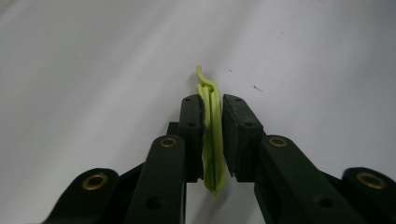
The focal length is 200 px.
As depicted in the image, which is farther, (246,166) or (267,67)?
(267,67)

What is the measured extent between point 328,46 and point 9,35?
0.211 metres

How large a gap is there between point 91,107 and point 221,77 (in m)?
0.080

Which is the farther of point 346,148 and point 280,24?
point 280,24

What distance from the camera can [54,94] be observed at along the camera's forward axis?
0.123 metres

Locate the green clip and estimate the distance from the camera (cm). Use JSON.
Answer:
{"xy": [212, 140], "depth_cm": 9.4}

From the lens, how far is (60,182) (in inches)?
4.24

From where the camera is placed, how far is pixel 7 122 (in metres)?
0.119

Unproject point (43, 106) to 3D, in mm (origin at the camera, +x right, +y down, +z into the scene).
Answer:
(-93, -3, 121)

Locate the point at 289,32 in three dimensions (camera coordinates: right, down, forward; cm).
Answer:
(5.9, -5.2, 13.0)

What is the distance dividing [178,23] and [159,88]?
4.8 cm

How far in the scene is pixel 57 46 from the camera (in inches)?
5.25

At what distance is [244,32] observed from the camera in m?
0.131

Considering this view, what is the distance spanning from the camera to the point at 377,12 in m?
0.132

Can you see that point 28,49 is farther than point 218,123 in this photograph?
Yes

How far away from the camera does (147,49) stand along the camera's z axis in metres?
0.130

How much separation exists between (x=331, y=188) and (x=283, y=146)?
0.80 inches

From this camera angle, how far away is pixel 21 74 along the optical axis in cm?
12.8
